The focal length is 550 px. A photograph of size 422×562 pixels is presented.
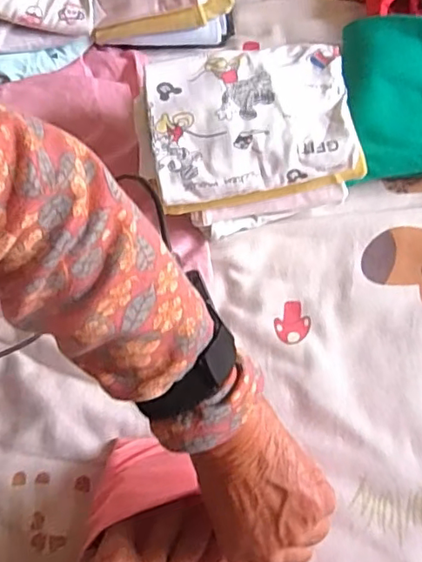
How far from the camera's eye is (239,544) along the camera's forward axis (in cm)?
35.2

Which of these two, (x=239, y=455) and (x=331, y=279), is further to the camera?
(x=331, y=279)

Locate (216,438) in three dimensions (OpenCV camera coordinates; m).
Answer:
(0.004, 0.087, 0.319)

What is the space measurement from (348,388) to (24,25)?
20.06 inches

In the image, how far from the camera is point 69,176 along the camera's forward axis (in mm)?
247

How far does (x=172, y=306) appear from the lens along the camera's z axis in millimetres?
290

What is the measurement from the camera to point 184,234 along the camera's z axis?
0.571 m

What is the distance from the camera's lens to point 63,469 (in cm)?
49.5

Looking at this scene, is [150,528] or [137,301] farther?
[150,528]

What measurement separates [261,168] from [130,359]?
24.1cm

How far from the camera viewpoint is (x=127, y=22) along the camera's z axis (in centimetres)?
60.4

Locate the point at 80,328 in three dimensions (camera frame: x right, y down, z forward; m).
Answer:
(-0.062, 0.022, 0.273)

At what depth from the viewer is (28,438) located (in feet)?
1.650

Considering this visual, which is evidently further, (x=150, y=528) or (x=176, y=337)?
(x=150, y=528)

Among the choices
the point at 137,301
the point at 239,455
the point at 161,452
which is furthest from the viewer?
the point at 161,452

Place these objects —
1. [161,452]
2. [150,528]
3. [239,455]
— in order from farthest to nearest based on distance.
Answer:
[161,452] → [150,528] → [239,455]

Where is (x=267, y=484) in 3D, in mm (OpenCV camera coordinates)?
(35, 121, 345)

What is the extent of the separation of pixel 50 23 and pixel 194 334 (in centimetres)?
46.1

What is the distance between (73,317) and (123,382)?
0.053m

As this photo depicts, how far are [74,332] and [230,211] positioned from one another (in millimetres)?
290

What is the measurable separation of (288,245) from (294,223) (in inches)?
1.01

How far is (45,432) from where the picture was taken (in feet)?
1.650

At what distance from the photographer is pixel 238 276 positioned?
548 mm
